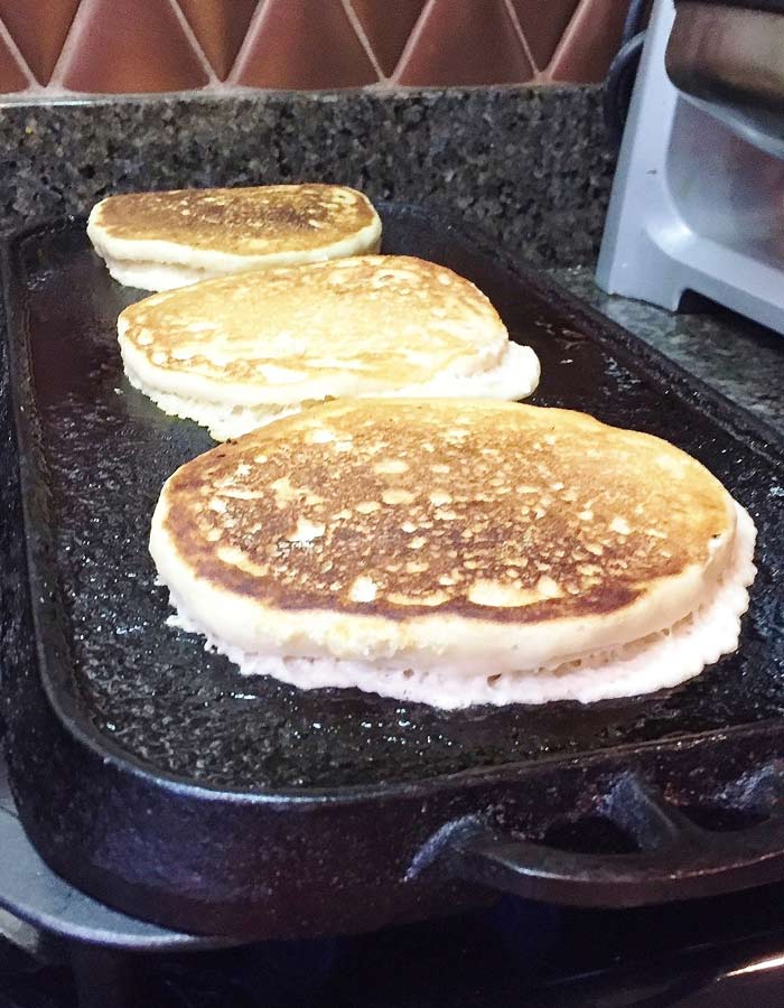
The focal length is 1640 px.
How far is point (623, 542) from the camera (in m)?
0.429
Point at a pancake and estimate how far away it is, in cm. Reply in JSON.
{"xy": [455, 556], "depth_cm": 42.0}
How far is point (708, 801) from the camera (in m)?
0.372
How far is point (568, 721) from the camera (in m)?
0.390
